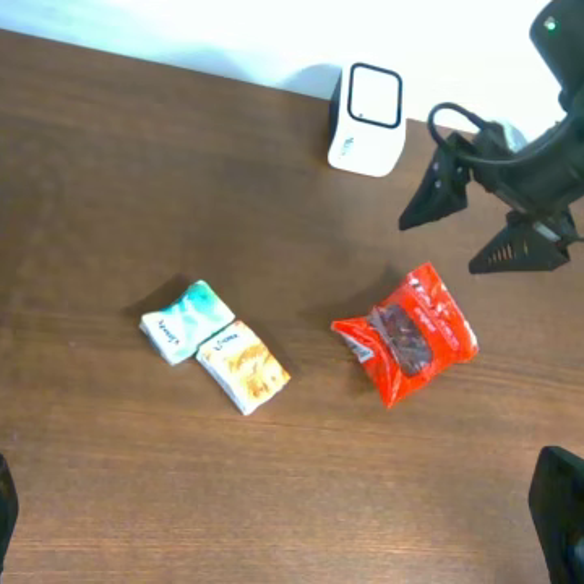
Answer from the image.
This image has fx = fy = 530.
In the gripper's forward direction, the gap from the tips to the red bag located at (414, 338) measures 38.0 cm.
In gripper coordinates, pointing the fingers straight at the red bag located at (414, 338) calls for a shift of 13.5 cm to the right and 19.9 cm down.
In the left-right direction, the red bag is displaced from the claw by 13.5 cm to the right.
